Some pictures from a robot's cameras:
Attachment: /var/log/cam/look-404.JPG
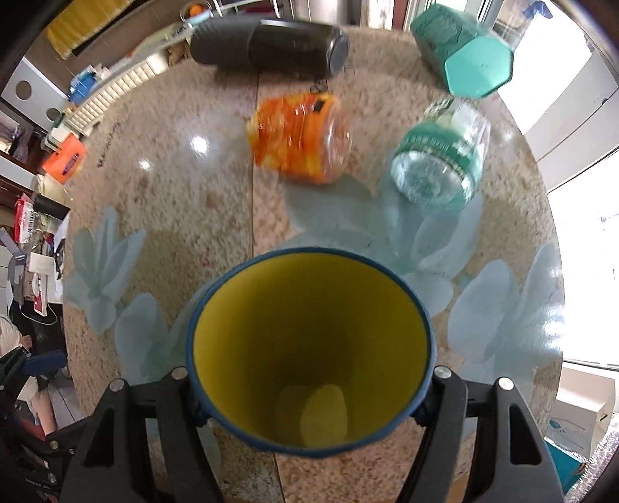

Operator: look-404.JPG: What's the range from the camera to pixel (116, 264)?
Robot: The estimated depth of pixel (116, 264) from the camera is 7.6 inches.
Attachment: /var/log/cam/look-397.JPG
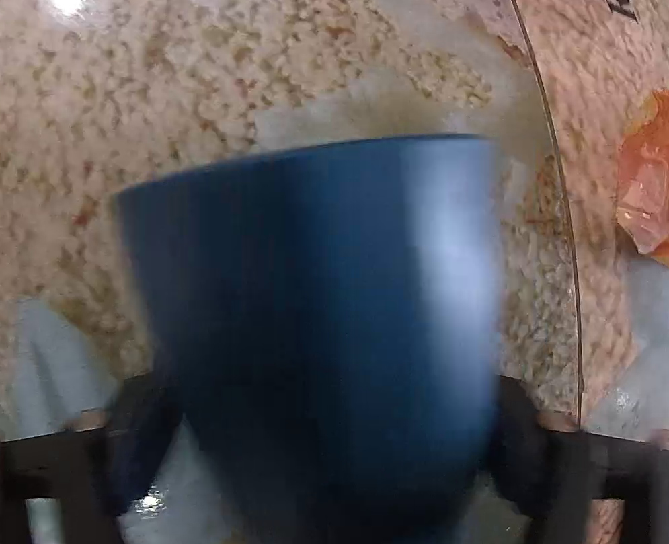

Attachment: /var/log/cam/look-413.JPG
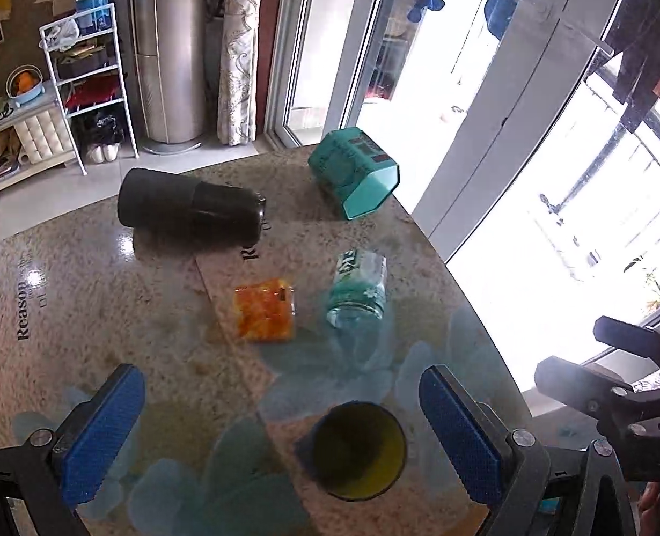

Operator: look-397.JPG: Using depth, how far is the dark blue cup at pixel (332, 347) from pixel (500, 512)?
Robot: The vector from the dark blue cup at pixel (332, 347) to pixel (500, 512) has a length of 5.5 inches.
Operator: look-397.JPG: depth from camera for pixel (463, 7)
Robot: The camera depth at pixel (463, 7) is 4.8 inches.
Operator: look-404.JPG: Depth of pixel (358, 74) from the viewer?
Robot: The estimated depth of pixel (358, 74) from the camera is 7.9 inches.
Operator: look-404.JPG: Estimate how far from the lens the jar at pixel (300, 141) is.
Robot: The distance between the camera and the jar at pixel (300, 141) comes out to 5.0 inches.
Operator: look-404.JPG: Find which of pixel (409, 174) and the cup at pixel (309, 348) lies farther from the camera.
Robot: Of pixel (409, 174) and the cup at pixel (309, 348), the camera is farther from pixel (409, 174).
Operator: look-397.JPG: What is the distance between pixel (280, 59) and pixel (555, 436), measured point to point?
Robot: Pixel (555, 436) lies at a distance from pixel (280, 59) of about 5.0 inches.
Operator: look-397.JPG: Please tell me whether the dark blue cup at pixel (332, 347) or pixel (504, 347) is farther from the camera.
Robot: Given the dark blue cup at pixel (332, 347) and pixel (504, 347), the farther one from the lens is pixel (504, 347).
